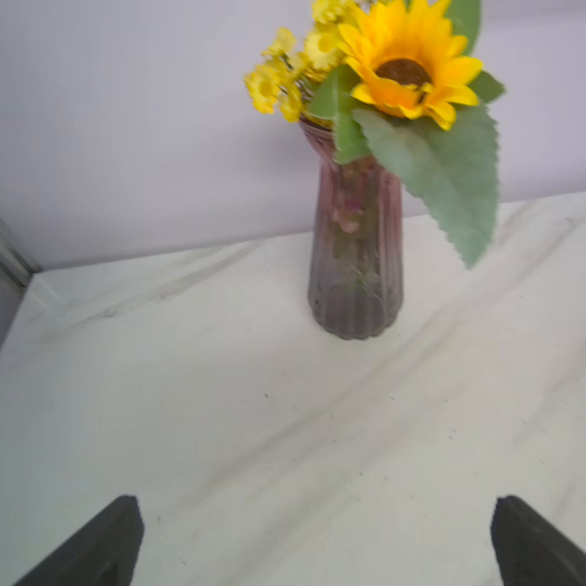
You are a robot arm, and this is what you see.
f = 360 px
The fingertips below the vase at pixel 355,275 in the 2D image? Yes
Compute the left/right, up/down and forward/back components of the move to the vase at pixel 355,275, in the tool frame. 31 millimetres to the right, 30 millimetres down, 245 millimetres forward
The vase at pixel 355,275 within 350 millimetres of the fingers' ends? Yes
